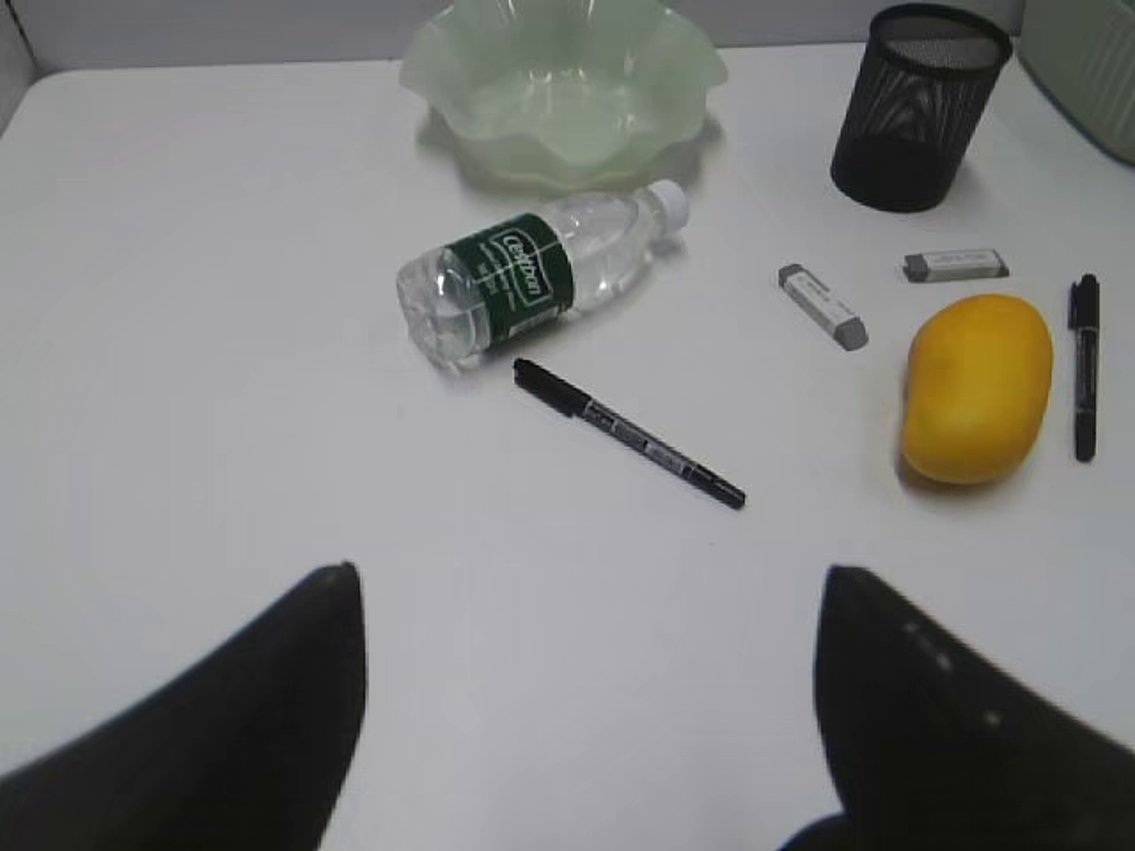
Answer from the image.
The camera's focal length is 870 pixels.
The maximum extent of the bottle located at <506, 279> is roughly 17.5 cm.
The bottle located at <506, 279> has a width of 5.3 cm.
